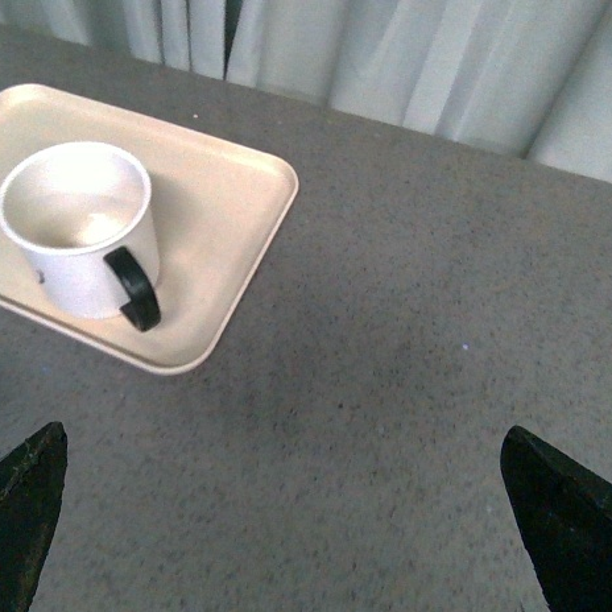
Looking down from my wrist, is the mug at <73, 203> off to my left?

Yep.

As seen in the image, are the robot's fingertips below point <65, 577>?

Nope.

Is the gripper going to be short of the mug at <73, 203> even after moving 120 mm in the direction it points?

Yep.

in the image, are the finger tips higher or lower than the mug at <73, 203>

Lower.

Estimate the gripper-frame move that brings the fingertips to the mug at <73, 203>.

Left 129 mm, down 43 mm and forward 288 mm.

